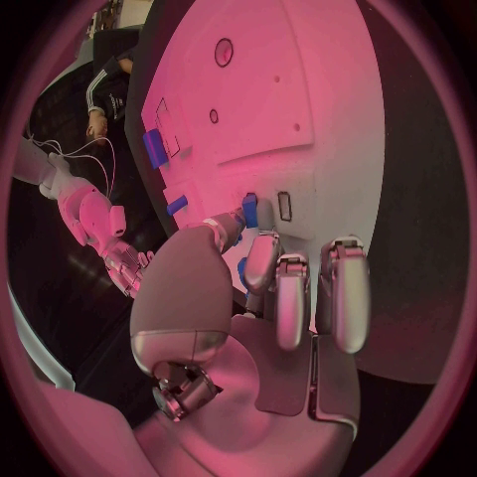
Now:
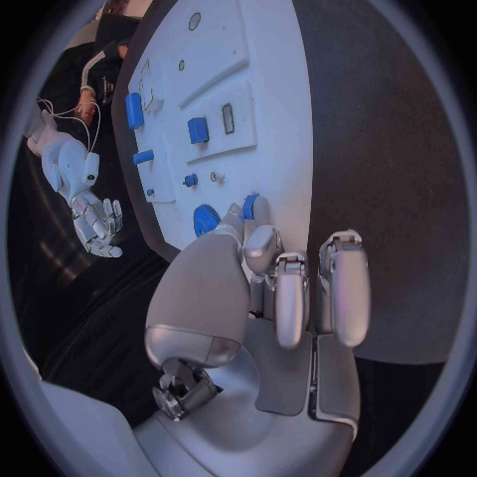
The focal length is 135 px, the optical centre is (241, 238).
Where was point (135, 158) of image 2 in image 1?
[169, 209]
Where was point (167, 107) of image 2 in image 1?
[198, 156]
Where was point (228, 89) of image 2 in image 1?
[285, 173]
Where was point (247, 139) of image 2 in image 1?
[305, 232]
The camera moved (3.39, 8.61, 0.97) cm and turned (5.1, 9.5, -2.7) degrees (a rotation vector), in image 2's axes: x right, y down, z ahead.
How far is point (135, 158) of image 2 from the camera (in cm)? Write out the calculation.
Same point in image 1: (169, 209)
Lens distortion: too large to triangulate
Depth: about 18.0 cm
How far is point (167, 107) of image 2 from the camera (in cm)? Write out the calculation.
Same point in image 1: (198, 156)
Lens distortion: too large to triangulate
Depth: about 15.6 cm
